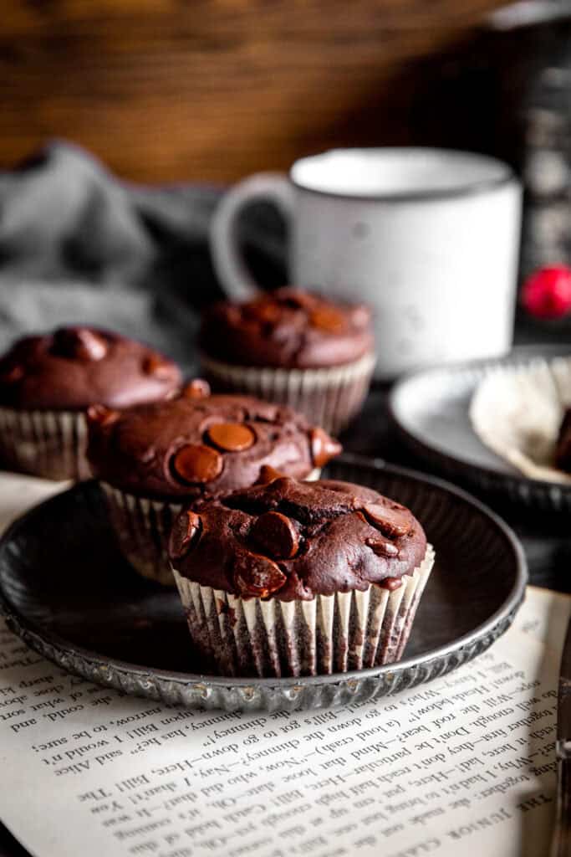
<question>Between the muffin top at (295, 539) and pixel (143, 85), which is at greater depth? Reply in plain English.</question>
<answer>Of the two, the muffin top at (295, 539) and pixel (143, 85), the farther is pixel (143, 85).</answer>
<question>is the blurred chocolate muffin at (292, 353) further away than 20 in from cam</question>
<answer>yep</answer>
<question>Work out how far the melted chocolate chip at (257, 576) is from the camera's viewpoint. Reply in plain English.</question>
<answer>The range from the camera to the melted chocolate chip at (257, 576) is 17.5 in.</answer>
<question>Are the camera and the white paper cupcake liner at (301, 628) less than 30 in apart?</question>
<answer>yep</answer>
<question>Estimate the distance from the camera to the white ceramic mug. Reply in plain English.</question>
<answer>The range from the camera to the white ceramic mug is 27.2 in.</answer>
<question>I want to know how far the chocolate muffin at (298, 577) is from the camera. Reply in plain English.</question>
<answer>The chocolate muffin at (298, 577) has a depth from the camera of 17.5 in.</answer>
